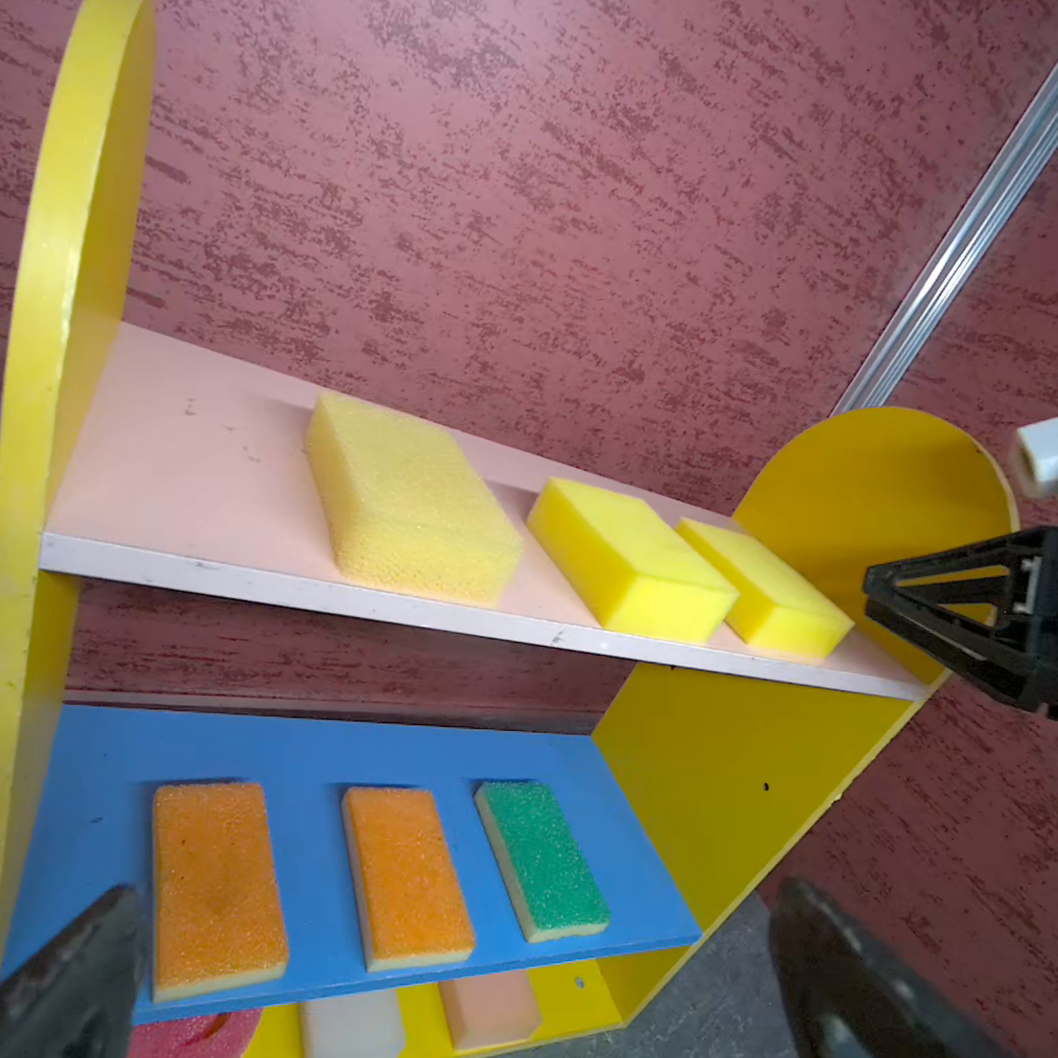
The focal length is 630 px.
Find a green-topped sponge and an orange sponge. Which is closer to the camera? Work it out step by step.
Green-topped sponge: at (554, 891), depth: about 46.9 cm
Orange sponge: at (418, 929), depth: about 40.2 cm
Comparison: 40.2 < 46.9
Answer: orange sponge
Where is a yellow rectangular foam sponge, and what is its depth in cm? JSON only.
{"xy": [784, 615], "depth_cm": 32.9}
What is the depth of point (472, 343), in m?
0.60
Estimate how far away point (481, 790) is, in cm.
53.1
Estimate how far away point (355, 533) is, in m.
0.22
